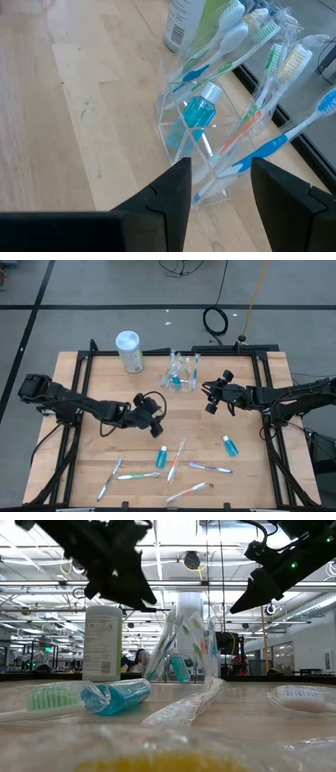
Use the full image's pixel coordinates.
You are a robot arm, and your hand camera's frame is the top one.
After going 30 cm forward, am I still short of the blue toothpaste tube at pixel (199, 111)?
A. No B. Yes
A
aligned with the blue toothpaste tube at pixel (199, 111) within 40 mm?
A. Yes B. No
A
